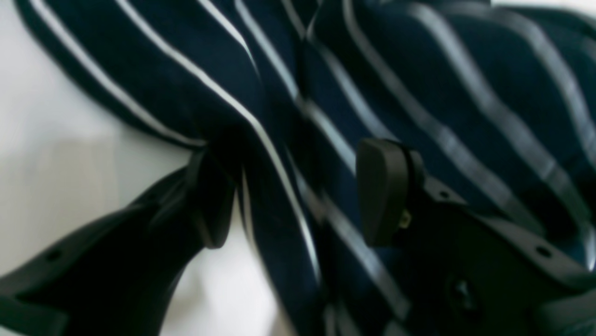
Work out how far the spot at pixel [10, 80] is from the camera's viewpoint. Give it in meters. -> 0.08 m
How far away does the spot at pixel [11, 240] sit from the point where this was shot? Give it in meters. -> 0.08 m
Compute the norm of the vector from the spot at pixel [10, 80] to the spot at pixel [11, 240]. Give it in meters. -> 0.05 m
